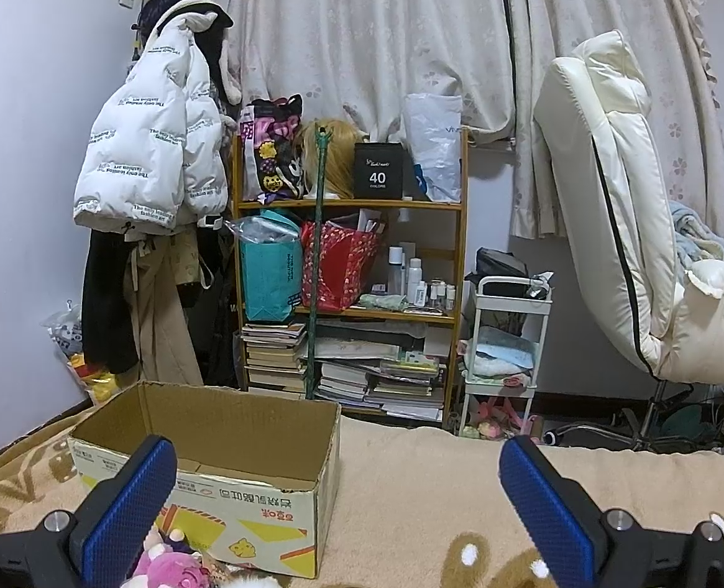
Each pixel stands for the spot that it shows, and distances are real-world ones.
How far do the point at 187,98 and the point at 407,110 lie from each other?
63.9 cm

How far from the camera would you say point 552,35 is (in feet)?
3.247

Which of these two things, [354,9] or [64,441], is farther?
[354,9]

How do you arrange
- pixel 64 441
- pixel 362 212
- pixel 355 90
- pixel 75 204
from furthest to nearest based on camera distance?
pixel 355 90, pixel 362 212, pixel 75 204, pixel 64 441

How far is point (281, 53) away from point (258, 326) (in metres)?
0.985

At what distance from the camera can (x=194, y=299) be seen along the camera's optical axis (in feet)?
3.943

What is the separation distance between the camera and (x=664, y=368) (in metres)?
0.618

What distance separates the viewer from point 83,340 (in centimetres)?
97.1

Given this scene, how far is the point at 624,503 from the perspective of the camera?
1.096 feet

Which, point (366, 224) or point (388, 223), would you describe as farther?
point (388, 223)

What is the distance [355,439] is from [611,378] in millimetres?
1255

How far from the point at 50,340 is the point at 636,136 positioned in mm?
1697

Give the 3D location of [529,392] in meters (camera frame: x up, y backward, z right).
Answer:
(-0.251, -0.922, 0.445)

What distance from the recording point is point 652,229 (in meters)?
0.562

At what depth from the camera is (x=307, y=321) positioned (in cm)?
118.8

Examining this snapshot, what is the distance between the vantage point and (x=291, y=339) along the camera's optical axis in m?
1.161

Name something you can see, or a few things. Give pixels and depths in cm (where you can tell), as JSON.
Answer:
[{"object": "blanket", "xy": [465, 505], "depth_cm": 37.2}, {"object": "cardboard box", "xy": [216, 474]}]

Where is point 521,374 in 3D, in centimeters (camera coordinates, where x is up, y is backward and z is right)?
(-19.9, -91.2, 41.1)
